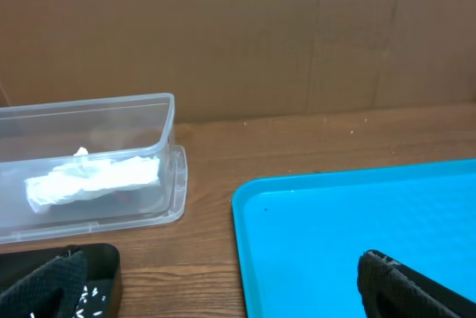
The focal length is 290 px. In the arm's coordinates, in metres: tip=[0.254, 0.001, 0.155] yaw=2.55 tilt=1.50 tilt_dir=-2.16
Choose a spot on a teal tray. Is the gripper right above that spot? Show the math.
Teal tray: at (420, 212)
Where the gripper would land: below the image
Gap right in the image ~ 0.223 m
Gap up in the image ~ 0.194 m
Image right, in the arm's axes = (cos(yaw), sin(yaw)) = (cos(2.55), sin(2.55)) = (-0.830, 0.558)
Image up, in the arm's axes = (-sin(yaw), cos(yaw)) = (-0.558, -0.830)
Move = gap right * image right + gap up * image up = 0.223 * (-0.830, 0.558) + 0.194 * (-0.558, -0.830) = (-0.293, -0.037) m
Target = tip + move = (0.254, 0.001) + (-0.293, -0.037) = (-0.039, -0.036) m
Distance to move = sqrt((-0.293)**2 + (-0.037)**2) = 0.295 m
Lined up (within 0.02 m)? 0.295 >= 0.02, so no
